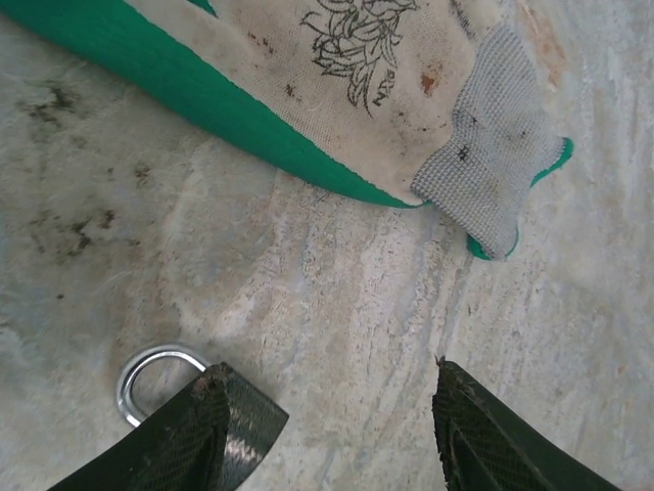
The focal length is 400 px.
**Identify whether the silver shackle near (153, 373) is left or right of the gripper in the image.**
left

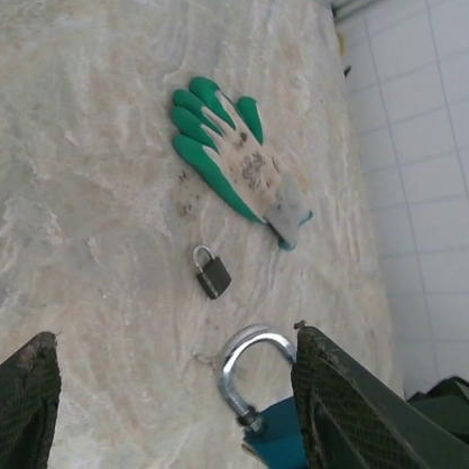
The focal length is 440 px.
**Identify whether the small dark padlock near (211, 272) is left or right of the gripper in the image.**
right

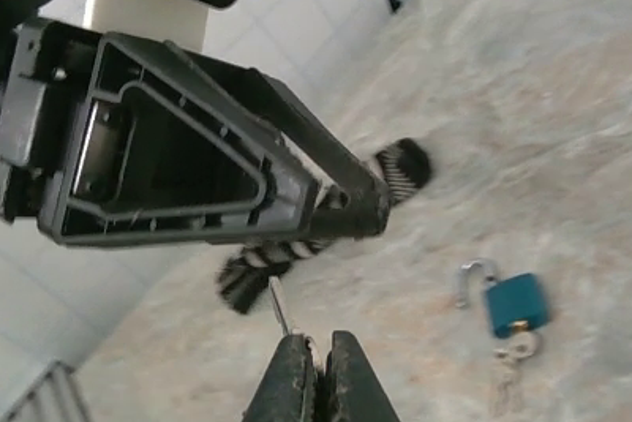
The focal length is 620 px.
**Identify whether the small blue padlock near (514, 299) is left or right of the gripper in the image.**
right

